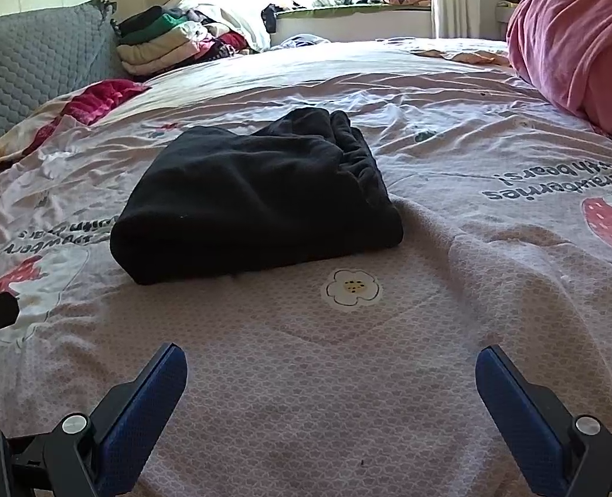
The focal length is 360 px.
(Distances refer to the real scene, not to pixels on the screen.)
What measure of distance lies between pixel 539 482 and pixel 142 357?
0.642 feet

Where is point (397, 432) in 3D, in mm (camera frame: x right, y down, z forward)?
(37, 78, 133)

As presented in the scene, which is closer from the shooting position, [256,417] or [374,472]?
[374,472]

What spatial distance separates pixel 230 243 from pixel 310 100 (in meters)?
0.49

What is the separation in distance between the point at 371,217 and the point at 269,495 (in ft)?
0.54

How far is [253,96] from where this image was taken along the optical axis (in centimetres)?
69.5

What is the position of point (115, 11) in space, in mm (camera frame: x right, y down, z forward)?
(-1167, -1399, 1573)

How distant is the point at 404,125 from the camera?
0.43 metres

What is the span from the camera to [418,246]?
220mm

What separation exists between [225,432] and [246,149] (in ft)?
0.74

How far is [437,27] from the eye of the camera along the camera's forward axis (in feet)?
7.69

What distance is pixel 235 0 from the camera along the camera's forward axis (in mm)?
2162

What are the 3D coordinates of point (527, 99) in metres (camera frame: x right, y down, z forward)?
(0.398, -0.273, 0.523)

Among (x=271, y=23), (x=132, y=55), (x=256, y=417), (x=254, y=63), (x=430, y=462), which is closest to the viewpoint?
(x=430, y=462)

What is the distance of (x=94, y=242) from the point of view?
1.072 ft

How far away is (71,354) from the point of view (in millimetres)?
191

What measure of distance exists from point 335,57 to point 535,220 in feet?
3.57

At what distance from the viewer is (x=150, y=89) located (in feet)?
4.13

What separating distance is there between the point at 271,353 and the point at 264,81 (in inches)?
33.81

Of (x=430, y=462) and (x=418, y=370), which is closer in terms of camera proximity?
(x=430, y=462)

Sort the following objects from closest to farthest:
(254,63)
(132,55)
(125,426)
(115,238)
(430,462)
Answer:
(125,426), (430,462), (115,238), (254,63), (132,55)

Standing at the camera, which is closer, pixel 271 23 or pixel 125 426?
pixel 125 426

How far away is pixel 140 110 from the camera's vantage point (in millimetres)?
906
